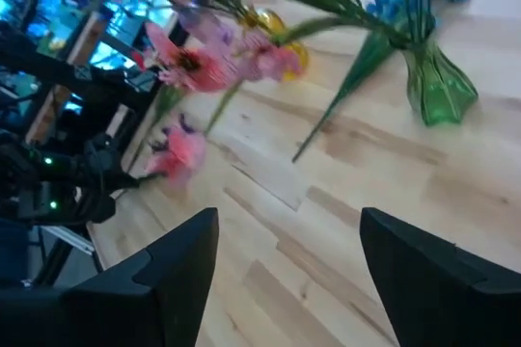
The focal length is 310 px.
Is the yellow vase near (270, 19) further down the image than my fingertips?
No.
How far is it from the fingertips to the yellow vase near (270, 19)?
0.396 m.
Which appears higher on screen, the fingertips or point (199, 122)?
Point (199, 122).
